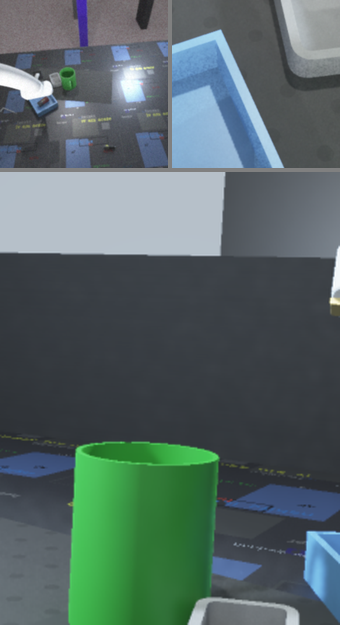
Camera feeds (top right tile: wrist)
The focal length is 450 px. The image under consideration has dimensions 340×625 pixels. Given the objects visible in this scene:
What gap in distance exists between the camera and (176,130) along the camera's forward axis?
0.281 metres

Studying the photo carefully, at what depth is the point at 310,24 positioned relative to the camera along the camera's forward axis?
323 millimetres

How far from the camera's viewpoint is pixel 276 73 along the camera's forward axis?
307 millimetres

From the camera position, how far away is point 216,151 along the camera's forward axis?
0.905ft
